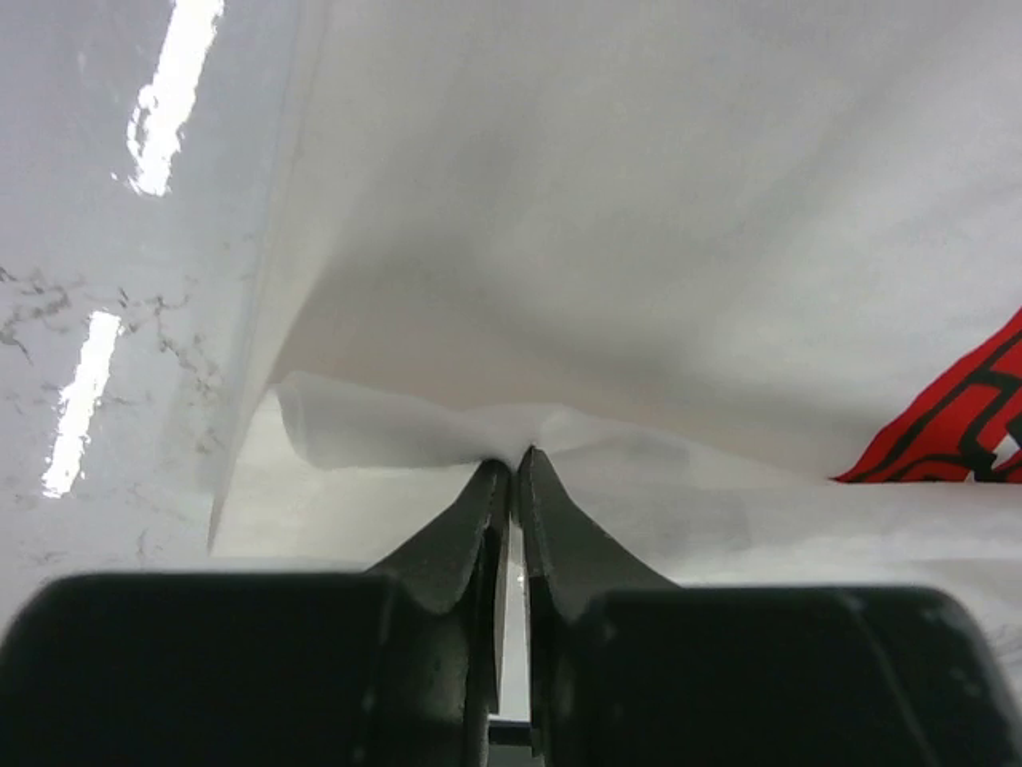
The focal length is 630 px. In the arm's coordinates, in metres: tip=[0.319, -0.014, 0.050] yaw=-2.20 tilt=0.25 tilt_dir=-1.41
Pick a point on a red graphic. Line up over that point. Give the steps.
Red graphic: pixel (960, 432)
Spot straight below the gripper: (488, 362)
Error right in the image ~ 0.188 m
Error up in the image ~ -0.064 m
Image right, in the arm's axes = (cos(yaw), sin(yaw)) = (cos(-2.20), sin(-2.20)) = (-0.589, -0.808)
Image up, in the arm's axes = (-sin(yaw), cos(yaw)) = (0.808, -0.589)
Move = error right * image right + error up * image up = 0.188 * (-0.589, -0.808) + (-0.064) * (0.808, -0.589) = (-0.162, -0.114) m
Target = tip + move = (0.319, -0.014) + (-0.162, -0.114) = (0.157, -0.128) m
Distance to move = sqrt((-0.162)**2 + (-0.114)**2) = 0.198 m
Lined up before moving (within 0.02 m)? 0.198 >= 0.02, so no
